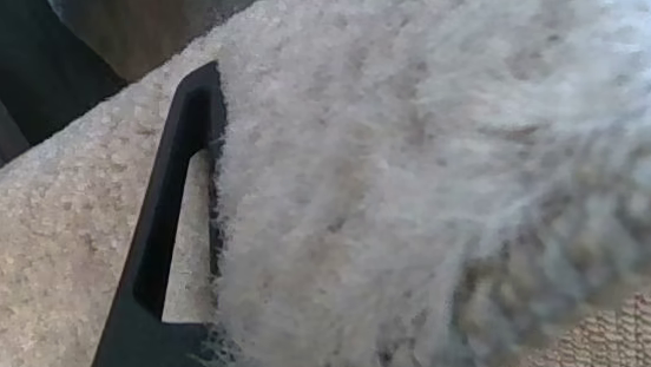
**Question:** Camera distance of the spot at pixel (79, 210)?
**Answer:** Its depth is about 0.15 meters.

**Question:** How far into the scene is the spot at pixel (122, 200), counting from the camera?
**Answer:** The depth is 0.14 meters.

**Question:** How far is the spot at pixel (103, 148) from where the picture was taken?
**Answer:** It's 0.15 meters away.

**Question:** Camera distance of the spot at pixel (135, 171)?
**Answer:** Somewhere near 0.14 meters.

